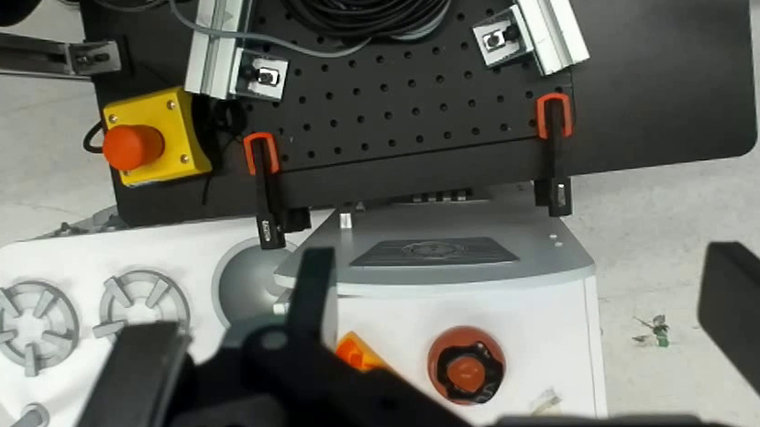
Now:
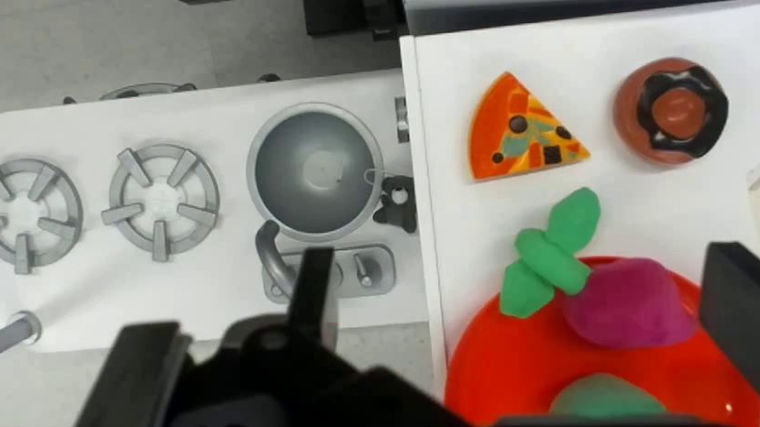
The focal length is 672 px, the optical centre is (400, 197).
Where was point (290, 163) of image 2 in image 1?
[246, 286]
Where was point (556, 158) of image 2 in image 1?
hidden
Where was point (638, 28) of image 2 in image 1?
[445, 301]
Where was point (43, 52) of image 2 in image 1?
[51, 140]
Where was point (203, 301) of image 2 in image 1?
hidden
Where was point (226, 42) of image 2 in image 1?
hidden
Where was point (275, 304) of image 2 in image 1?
hidden
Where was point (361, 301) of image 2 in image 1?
hidden
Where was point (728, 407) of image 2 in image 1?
out of view
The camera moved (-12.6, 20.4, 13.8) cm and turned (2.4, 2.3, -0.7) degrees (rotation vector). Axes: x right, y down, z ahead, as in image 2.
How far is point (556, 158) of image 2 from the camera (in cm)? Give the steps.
Match in image 1: hidden, so can't triangulate
Depth ≈ 39.2 cm
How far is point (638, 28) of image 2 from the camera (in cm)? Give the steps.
Match in image 1: (445, 301)
Lens distortion: small
With the camera's turn undone = (445, 301) rotated by (-2.4, -2.3, 0.7) degrees = (417, 330)
Parallax in y = 330 − 28 = 302 px
Pixels from centre = 330 − 197 = 133 px
Depth = (focal length × move down − pixels from centre × move ahead) / parallax = (672 × 20.4 − 133 × 13.8) / 302 = (13708.8 − 1835.4) / 302 = 11873.4 / 302 = 39.3 cm
